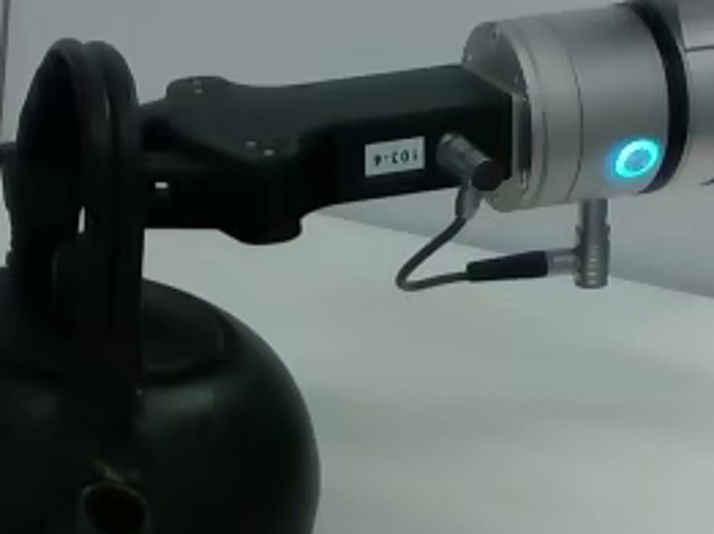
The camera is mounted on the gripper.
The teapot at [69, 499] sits 370 millimeters from the camera.
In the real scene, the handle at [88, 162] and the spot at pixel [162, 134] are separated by 58 millimeters, point to point.
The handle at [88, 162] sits 374 millimeters from the camera.
